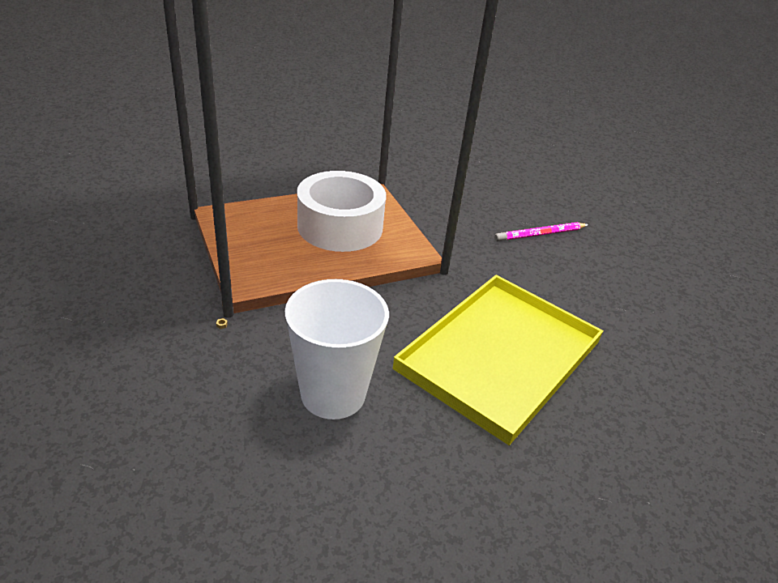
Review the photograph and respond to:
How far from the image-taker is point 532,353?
2.109 ft

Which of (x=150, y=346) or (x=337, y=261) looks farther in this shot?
(x=337, y=261)

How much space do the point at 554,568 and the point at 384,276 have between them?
13.80 inches

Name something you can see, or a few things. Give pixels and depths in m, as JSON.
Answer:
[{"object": "tray", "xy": [498, 356], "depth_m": 0.635}]

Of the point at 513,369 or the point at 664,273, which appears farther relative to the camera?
the point at 664,273

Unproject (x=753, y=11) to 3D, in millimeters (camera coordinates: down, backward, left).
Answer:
(-839, -1898, -1092)

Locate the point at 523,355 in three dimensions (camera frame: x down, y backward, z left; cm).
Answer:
(6.4, -64.0, -13.5)

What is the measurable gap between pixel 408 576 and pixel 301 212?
41.7cm

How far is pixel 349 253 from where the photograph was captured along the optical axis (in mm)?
729

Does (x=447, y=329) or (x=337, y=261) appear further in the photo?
(x=337, y=261)

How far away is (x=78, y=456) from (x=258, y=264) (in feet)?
0.894

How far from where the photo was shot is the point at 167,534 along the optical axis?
0.462m

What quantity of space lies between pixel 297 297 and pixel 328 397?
0.088m

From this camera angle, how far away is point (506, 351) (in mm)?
641

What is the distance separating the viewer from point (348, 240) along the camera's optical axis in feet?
2.373

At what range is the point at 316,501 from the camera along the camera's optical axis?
0.494 metres

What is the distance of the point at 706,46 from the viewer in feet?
5.140

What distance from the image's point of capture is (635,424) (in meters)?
0.585
